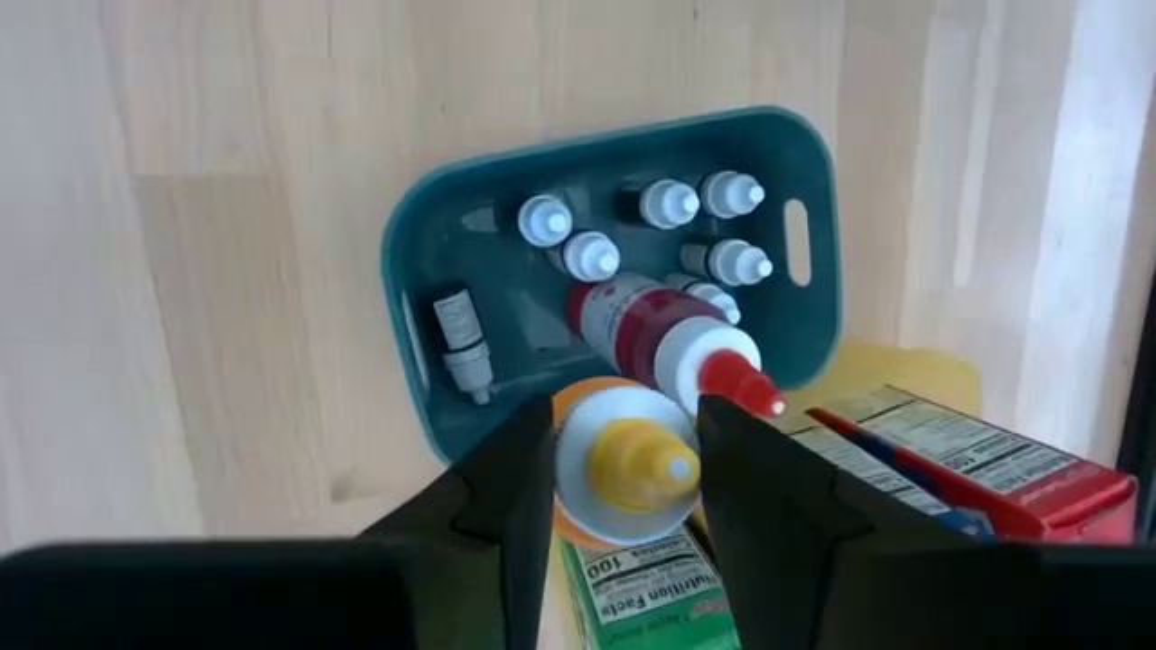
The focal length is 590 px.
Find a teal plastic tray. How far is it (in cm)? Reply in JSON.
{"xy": [452, 242], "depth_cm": 22.6}
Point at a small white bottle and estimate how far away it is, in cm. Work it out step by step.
Pixel: (728, 260)
Edges: (726, 239), (726, 284)
Apparent size = 284 - 239 = 45 px
Real size ≈ 1.7 cm
Distance = focal length · real size / apparent size = 590 · 1.7 / 45 = 22.3 cm
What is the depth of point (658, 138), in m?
0.21
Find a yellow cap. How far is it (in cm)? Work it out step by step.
Pixel: (643, 463)
Edges: (587, 465), (698, 465)
Apparent size = 698 - 587 = 111 px
Real size ≈ 1.8 cm
Distance = focal length · real size / apparent size = 590 · 1.8 / 111 = 9.6 cm
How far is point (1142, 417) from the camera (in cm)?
37.1
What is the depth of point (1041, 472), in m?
0.19
